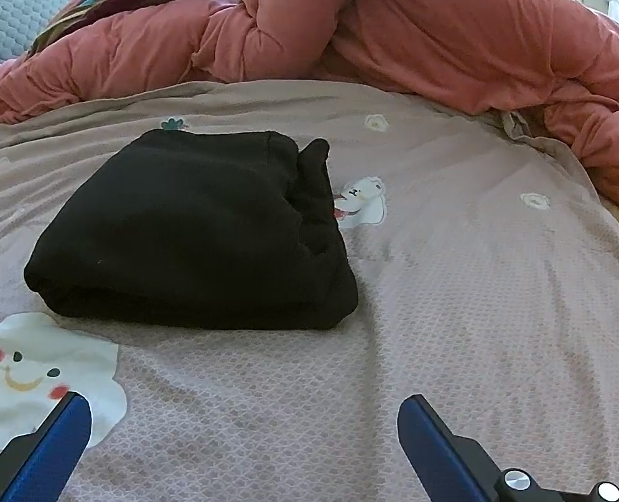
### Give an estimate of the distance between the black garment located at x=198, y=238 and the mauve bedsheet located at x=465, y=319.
6.5 inches or so.

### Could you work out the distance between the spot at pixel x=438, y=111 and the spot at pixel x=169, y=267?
roughly 19.9 inches

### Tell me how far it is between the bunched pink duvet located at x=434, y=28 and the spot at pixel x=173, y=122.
About 16.2 inches apart.

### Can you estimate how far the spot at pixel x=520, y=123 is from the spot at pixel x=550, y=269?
Just about 13.4 inches.

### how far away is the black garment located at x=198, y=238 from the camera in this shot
Close to 8.0 inches.

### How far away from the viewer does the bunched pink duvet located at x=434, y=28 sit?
That's 18.5 inches.

